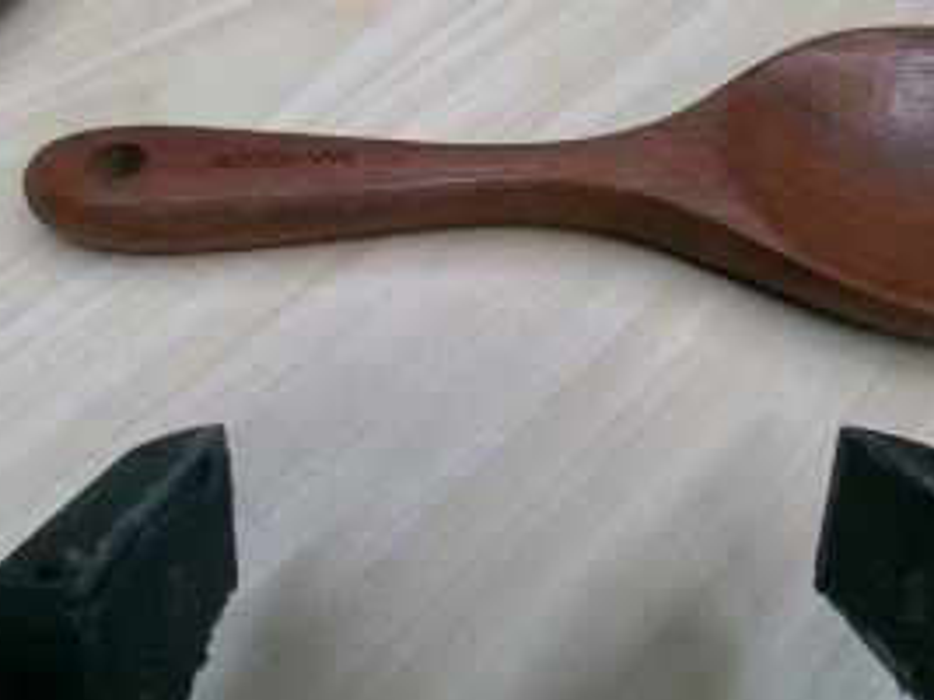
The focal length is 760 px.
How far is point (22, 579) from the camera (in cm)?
6.2
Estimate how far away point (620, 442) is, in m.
0.13
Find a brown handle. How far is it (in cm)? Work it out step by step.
Pixel: (138, 187)
Opposite edges: (26, 189), (589, 189)
Size in the image = 589 - 26 = 563 px
Real size ≈ 10.2 cm
Depth = focal length * real size / size in the image = 760 * 10.2 / 563 = 13.8 cm
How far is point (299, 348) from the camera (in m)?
0.14
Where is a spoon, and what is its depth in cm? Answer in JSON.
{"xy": [921, 176], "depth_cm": 15.4}
